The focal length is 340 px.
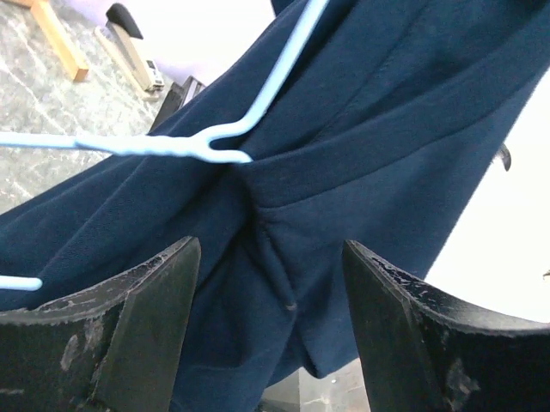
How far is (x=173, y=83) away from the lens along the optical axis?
2.069 ft

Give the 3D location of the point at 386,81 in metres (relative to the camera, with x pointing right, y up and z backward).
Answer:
(0.043, 0.049, -0.130)

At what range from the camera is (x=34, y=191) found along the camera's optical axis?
1.026 feet

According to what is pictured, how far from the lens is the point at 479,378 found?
6.3 centimetres

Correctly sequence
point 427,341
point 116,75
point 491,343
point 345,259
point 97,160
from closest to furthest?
point 491,343 < point 427,341 < point 345,259 < point 97,160 < point 116,75

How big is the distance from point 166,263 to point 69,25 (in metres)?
0.557

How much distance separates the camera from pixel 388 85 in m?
0.130

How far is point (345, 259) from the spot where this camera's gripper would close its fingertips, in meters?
0.031

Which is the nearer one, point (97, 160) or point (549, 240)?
point (97, 160)

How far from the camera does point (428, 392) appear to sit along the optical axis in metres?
0.080

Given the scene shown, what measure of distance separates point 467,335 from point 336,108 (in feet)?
0.300

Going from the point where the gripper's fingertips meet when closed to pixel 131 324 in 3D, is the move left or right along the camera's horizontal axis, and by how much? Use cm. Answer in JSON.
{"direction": "left", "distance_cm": 3.1}

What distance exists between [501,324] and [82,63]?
1.704 feet

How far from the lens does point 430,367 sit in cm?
7.9

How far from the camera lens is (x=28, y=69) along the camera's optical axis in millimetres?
395

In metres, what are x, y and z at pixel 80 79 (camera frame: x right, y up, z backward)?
(-0.258, 0.172, -0.443)

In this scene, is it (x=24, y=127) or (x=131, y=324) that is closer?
(x=131, y=324)

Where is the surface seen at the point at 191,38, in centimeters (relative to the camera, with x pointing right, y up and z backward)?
(-15.4, 31.5, -61.9)

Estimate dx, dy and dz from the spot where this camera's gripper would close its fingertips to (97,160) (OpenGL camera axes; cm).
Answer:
(-20.5, 7.4, -23.7)

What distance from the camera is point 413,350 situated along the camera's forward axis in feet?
0.286

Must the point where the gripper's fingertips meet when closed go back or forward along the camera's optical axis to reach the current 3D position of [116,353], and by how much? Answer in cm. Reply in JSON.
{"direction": "back", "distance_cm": 8.6}

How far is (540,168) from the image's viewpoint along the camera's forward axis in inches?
31.17

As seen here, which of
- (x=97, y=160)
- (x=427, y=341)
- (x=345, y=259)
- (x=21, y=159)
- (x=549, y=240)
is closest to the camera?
(x=427, y=341)

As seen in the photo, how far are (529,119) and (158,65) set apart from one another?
0.811m

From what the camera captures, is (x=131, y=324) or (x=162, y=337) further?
(x=162, y=337)

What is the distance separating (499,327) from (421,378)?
27 millimetres
